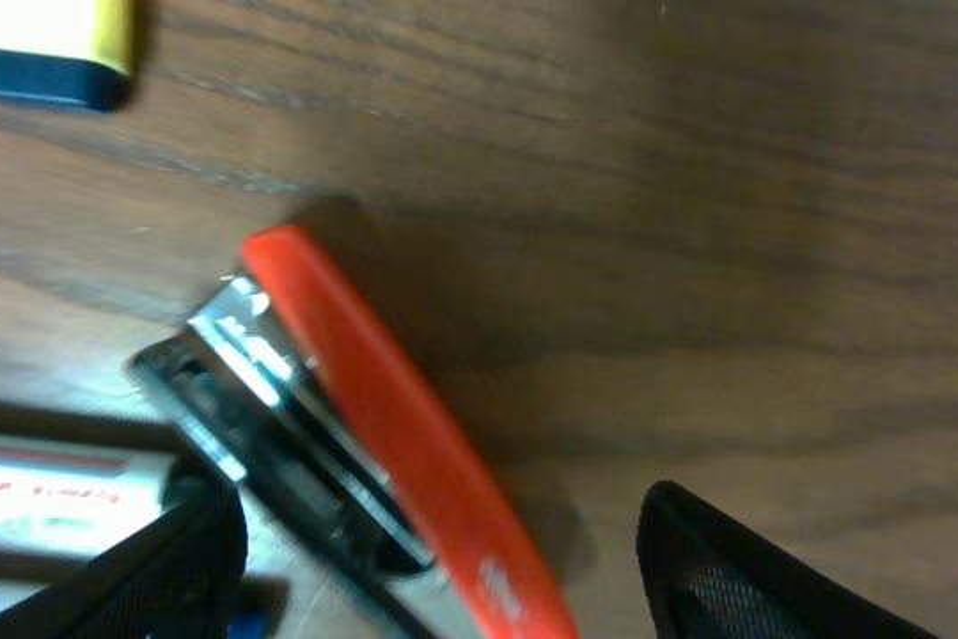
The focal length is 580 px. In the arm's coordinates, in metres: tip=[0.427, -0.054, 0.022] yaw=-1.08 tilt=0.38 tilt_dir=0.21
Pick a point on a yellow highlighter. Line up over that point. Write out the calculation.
Yellow highlighter: pixel (48, 45)
Going straight down, the gripper lands at: (428, 498)
Error right in the image ~ -0.068 m
Error up in the image ~ 0.081 m
Image right, in the arm's axes = (cos(yaw), sin(yaw)) = (cos(-1.08), sin(-1.08)) = (0.471, -0.882)
Image up, in the arm's axes = (-sin(yaw), cos(yaw)) = (0.882, 0.471)
Move = error right * image right + error up * image up = -0.068 * (0.471, -0.882) + 0.081 * (0.882, 0.471) = (0.039, 0.098) m
Target = tip + move = (0.427, -0.054) + (0.039, 0.098) = (0.466, 0.044) m
Distance to move = sqrt(0.039**2 + 0.098**2) = 0.105 m
Lined up to begin with (within 0.02 m)? 0.105 >= 0.02, so no
